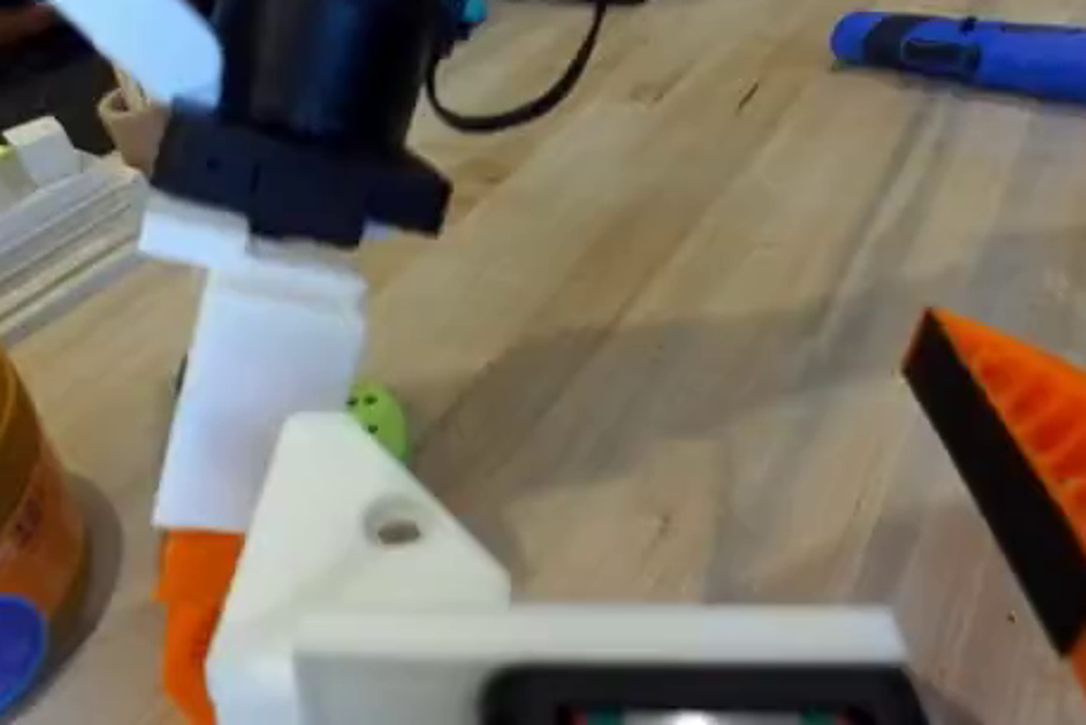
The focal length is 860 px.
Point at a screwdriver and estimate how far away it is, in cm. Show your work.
Pixel: (1068, 62)
Opposite edges: (1018, 90), (1024, 24)
Span in the image = sqrt((1024 - 1018)**2 + (90 - 24)**2) = 66 px
Physical span ~ 4.3 cm
Distance = focal length * physical span / span in the image = 860 * 4.3 / 66 = 56.0 cm
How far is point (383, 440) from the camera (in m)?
0.38
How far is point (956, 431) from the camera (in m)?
0.15
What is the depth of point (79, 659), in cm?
33.1
